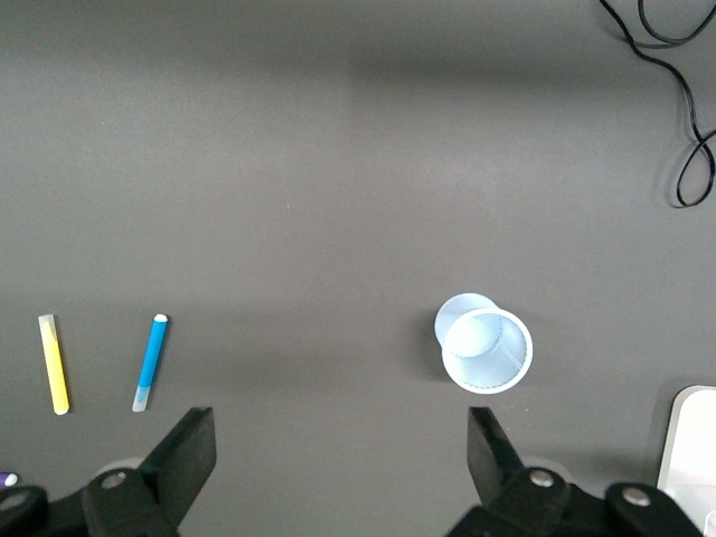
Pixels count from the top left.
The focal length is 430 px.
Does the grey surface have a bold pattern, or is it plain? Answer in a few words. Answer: Plain, with no bold pattern
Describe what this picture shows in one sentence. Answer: A grey surface holds a yellow marker, a blue marker, a pale cup, a black cable and part of a white object, with black gripper parts at the bottom edge.
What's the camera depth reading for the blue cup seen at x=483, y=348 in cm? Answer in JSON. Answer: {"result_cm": 51.1}
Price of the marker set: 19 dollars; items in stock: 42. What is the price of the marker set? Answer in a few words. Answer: 19 dollars
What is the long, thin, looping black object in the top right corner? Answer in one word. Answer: Cable
